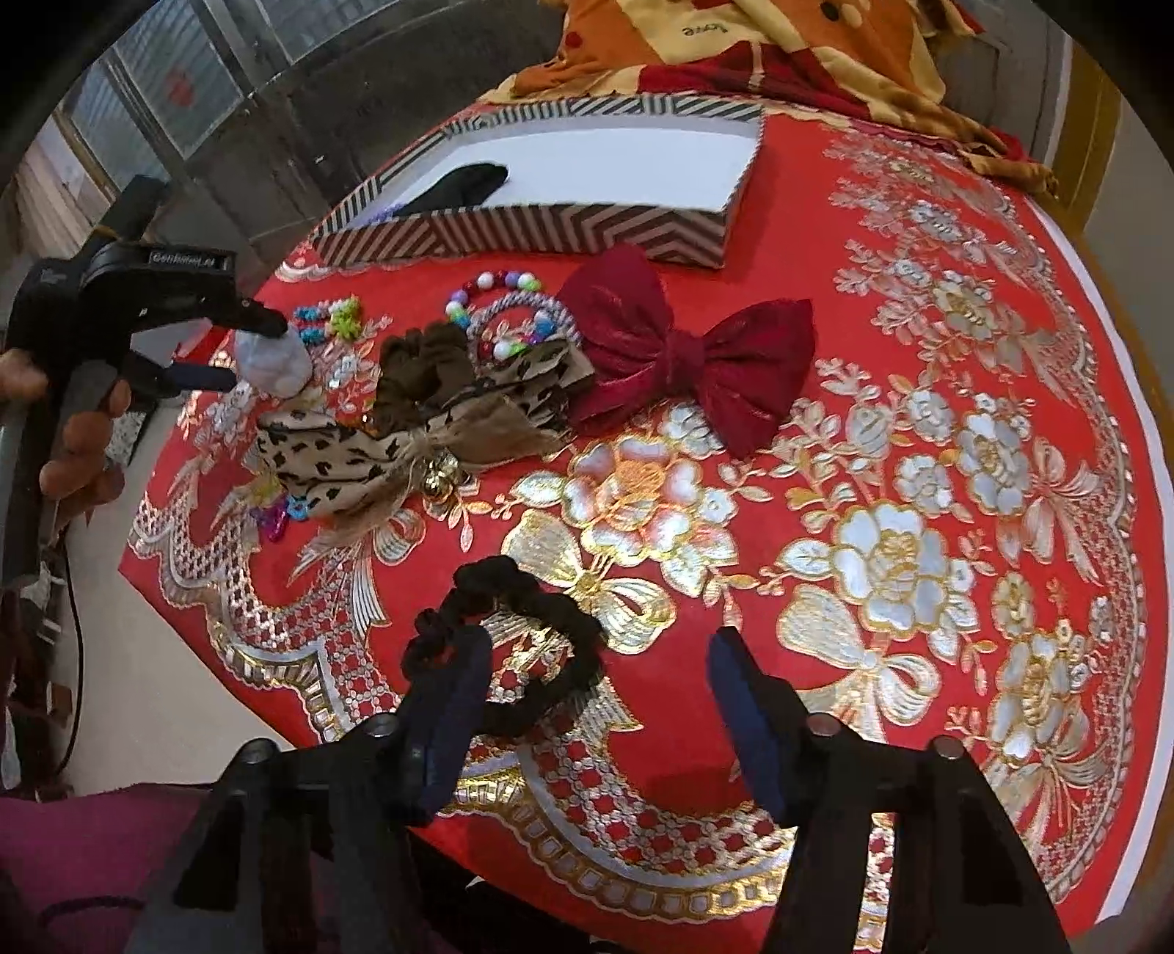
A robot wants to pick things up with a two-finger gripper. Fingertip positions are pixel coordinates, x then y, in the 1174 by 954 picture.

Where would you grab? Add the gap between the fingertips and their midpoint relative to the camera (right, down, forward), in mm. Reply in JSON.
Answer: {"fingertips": [[529, 313], [536, 470]], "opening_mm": 90, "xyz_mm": [-26, -60, 185]}

